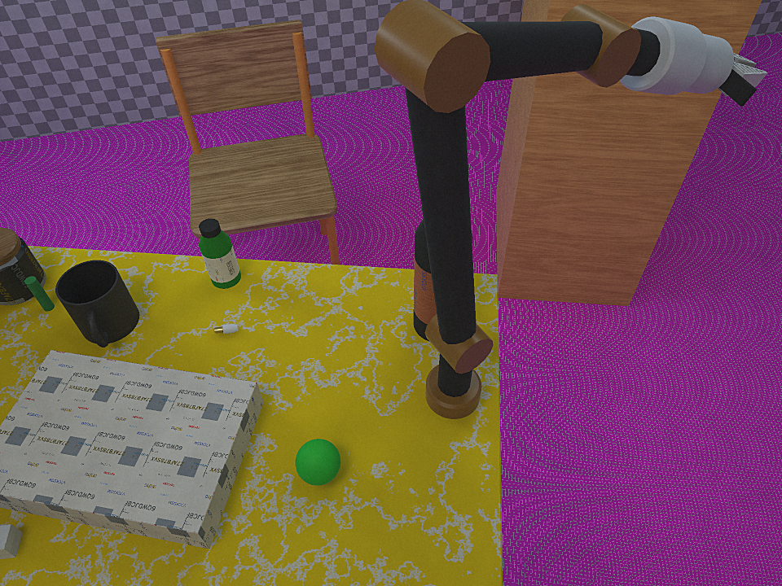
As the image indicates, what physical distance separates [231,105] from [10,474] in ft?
4.762

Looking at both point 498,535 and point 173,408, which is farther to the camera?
point 173,408

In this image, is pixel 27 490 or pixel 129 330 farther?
pixel 129 330

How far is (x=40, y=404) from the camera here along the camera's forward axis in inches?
31.56

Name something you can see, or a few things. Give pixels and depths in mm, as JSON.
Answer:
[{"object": "ball", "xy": [318, 461], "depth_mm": 742}, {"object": "plug", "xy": [226, 329], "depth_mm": 928}]

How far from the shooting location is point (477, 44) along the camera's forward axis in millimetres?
417

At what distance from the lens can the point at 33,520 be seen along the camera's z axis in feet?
2.480

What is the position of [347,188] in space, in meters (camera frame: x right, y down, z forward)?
(-0.186, -0.446, 2.614)

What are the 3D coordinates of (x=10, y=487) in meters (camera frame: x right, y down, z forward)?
(-0.451, 0.232, 0.729)

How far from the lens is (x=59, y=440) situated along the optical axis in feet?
2.518

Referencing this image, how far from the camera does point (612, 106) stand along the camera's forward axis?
158.3 cm

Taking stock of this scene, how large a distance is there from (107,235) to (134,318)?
1699mm

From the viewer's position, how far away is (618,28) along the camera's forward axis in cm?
57.1

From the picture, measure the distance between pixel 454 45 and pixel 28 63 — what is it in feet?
9.439

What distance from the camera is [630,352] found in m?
2.038

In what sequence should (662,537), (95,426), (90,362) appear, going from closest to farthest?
(95,426) → (90,362) → (662,537)

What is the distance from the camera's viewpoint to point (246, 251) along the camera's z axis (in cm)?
237.8

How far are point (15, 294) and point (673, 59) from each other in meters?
0.969
